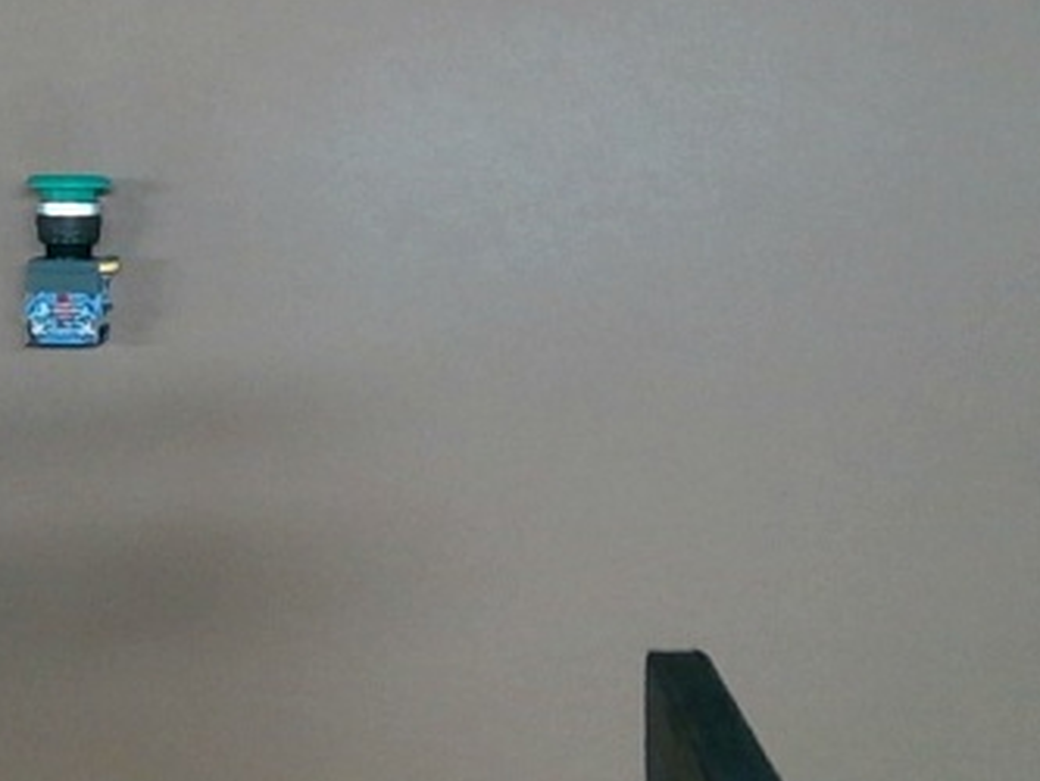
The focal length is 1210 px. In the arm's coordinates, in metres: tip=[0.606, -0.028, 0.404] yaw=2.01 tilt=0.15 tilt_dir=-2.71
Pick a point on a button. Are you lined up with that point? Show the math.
Button: at (73, 260)
Spot straight below the gripper: (338, 392)
Gap right in the picture ≈ -0.118 m
Gap up in the picture ≈ 0.063 m
Picture right, in the arm's axes = (cos(yaw), sin(yaw)) = (cos(2.01), sin(2.01)) = (-0.425, 0.905)
Picture up, in the arm's axes = (-sin(yaw), cos(yaw)) = (-0.905, -0.425)
Move = gap right * picture right + gap up * picture up = -0.118 * (-0.425, 0.905) + 0.063 * (-0.905, -0.425) = (-0.007, -0.134) m
Goal = tip + move = (0.606, -0.028) + (-0.007, -0.134) = (0.599, -0.162) m
Distance to move = sqrt((-0.007)^2 + (-0.134)^2) = 0.134 m
Lined up (within 0.02 m)? 0.134 >= 0.02, so no
